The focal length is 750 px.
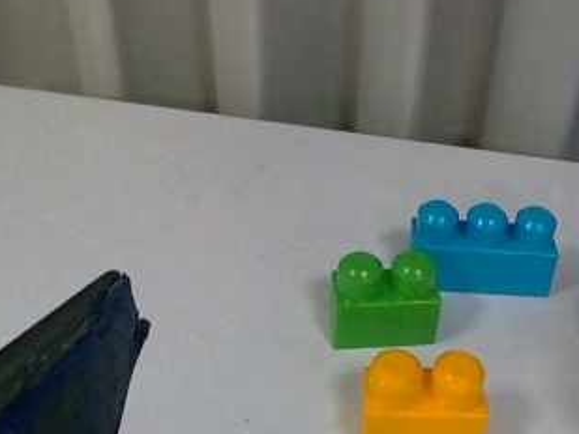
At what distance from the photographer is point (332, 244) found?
1.803ft

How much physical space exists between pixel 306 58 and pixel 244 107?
0.077 m

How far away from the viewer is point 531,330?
1.564 feet

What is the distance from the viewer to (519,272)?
487 mm

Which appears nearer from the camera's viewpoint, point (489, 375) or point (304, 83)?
point (489, 375)

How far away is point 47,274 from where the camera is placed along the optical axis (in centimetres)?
53.0

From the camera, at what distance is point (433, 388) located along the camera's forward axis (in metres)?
0.382

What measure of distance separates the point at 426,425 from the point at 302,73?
1.399ft

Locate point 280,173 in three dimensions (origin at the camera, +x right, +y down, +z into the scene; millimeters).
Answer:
(-7, -37, 625)

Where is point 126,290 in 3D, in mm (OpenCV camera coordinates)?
(-21, 9, 99)

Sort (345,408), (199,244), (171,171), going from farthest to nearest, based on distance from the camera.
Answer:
(171,171) > (199,244) > (345,408)

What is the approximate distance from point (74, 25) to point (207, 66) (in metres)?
0.132

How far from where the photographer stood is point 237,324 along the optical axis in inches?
19.15

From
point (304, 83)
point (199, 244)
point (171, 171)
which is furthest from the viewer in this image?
point (304, 83)

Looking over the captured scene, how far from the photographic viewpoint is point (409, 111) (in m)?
0.693

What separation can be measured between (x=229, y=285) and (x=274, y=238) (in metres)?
0.058

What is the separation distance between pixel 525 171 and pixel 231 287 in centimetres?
28.5

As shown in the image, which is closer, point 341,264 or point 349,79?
point 341,264

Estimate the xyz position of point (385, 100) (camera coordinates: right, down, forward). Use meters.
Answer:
(0.092, -0.112, 0.706)

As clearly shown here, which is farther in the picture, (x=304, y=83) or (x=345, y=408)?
(x=304, y=83)

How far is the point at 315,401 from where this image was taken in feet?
1.430

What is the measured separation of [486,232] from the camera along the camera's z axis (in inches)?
18.67

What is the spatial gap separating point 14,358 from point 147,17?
685 mm
